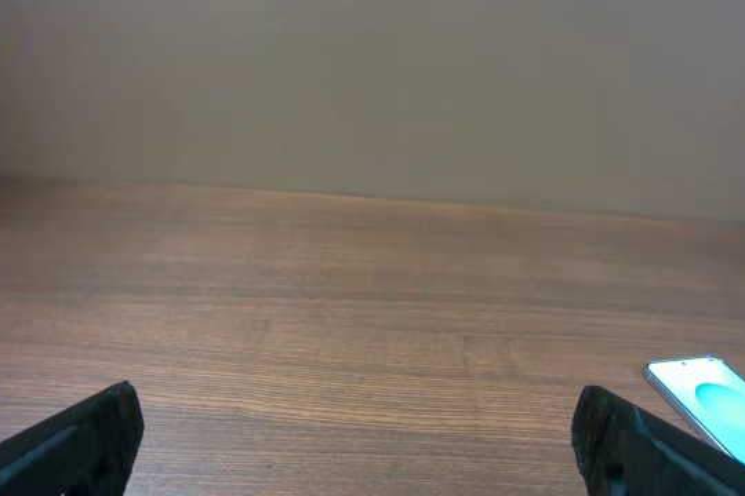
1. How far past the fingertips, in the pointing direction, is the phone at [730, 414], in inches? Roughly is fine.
6 inches or so.
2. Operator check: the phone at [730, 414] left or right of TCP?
right
